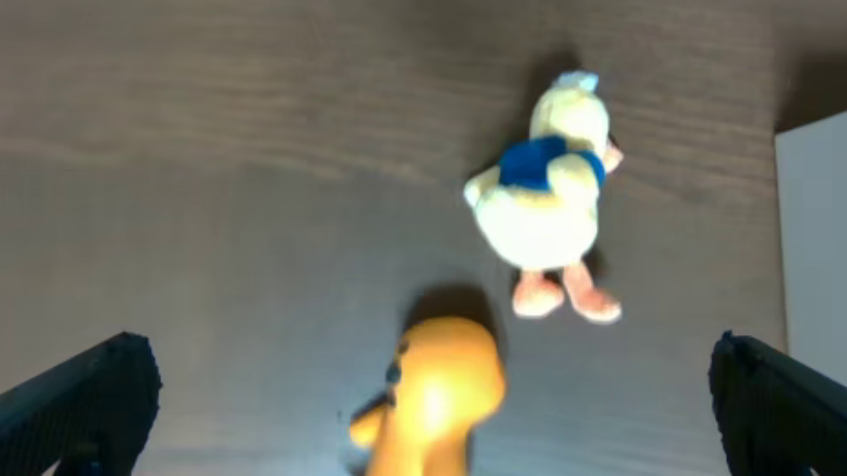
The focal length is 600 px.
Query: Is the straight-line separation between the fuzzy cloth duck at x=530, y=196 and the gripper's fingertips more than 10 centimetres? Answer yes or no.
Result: Yes.
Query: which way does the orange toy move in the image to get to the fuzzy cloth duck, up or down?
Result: up
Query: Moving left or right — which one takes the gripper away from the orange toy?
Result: left
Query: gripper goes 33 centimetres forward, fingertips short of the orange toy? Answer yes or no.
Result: No.
